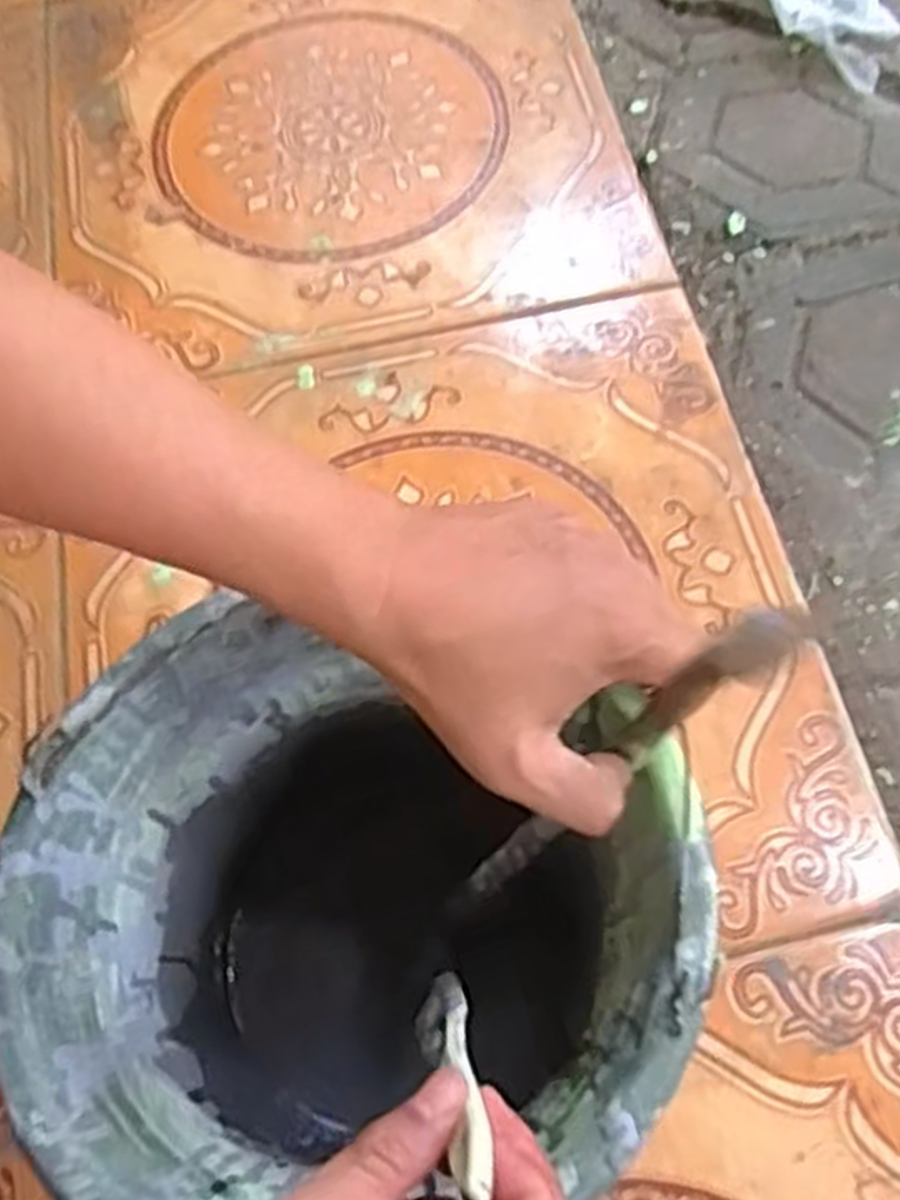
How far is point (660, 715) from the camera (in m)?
0.399
